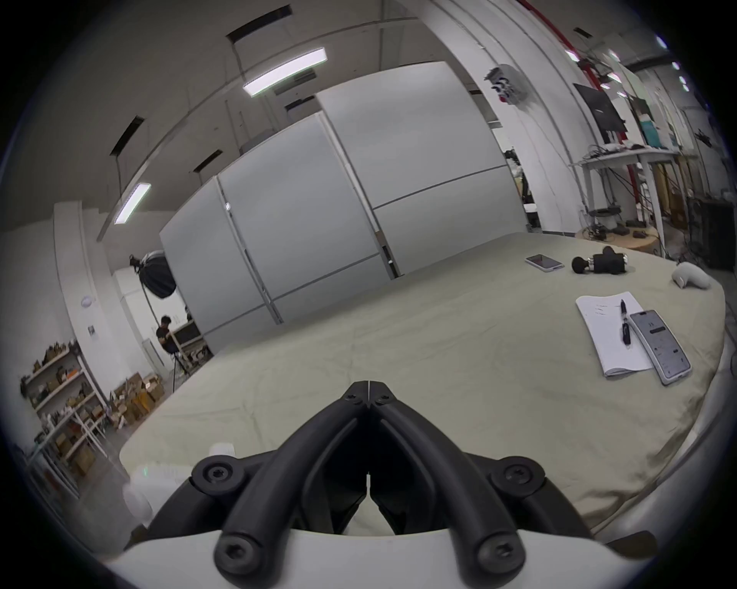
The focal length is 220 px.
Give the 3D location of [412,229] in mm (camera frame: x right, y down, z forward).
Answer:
(312, -464, 1479)

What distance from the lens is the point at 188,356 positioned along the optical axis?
3.457 meters

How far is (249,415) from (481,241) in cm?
170.4

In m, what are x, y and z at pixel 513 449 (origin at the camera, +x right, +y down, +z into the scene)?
(0.174, 0.185, 0.179)

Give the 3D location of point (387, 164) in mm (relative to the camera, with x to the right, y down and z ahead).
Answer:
(131, -923, 1362)

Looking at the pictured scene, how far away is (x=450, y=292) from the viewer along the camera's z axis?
67.8cm

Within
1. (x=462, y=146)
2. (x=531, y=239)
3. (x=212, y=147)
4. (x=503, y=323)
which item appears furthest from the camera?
(x=212, y=147)

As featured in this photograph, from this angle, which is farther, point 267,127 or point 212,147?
point 267,127

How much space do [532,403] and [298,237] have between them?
1614 mm

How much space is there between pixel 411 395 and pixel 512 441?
18.9 cm

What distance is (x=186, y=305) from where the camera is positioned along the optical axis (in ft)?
5.603

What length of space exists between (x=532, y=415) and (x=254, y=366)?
2.870 feet

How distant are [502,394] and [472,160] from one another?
5.504 ft

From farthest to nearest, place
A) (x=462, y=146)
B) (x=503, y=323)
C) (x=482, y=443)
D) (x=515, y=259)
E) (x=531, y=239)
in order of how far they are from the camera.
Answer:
1. (x=462, y=146)
2. (x=531, y=239)
3. (x=515, y=259)
4. (x=503, y=323)
5. (x=482, y=443)

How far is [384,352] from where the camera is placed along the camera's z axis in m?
0.518

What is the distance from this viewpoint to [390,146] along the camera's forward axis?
4.345ft

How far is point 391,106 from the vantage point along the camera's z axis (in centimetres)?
122.9

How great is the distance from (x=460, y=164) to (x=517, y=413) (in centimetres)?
165.1

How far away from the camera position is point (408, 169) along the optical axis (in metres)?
1.366

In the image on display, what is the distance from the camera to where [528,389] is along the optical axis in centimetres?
24.4

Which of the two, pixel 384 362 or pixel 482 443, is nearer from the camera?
pixel 482 443

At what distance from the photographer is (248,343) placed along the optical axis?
3.778 feet

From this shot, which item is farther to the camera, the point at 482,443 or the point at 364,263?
the point at 364,263
